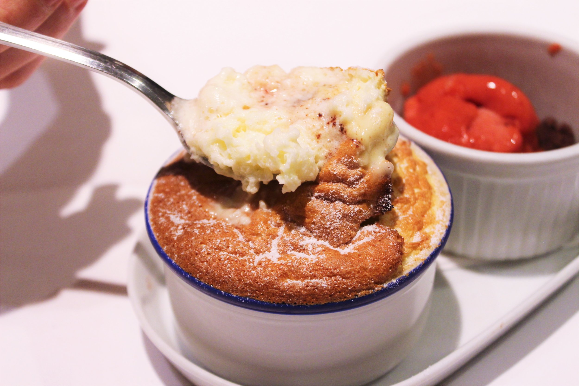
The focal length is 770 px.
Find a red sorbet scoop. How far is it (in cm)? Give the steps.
Position in the image: (475, 113)
Edges: (406, 100), (536, 125)
Size in pixels = √((536 − 406)² + (125 − 100)²) = 132 px
Actual size ≈ 4.8 cm
Depth = focal length × actual size ÷ size in pixels = 770 × 4.8 ÷ 132 = 28.0 cm
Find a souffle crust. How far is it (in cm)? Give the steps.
Position in the image: (303, 227)
Edges: (155, 234), (449, 218)
Size in pixels = √((449 − 155)² + (234 − 218)²) = 294 px
Actual size ≈ 7.7 cm
Depth = focal length × actual size ÷ size in pixels = 770 × 7.7 ÷ 294 = 20.2 cm
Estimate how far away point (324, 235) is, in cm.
20.0
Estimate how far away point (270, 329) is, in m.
0.196
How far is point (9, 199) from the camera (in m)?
0.298
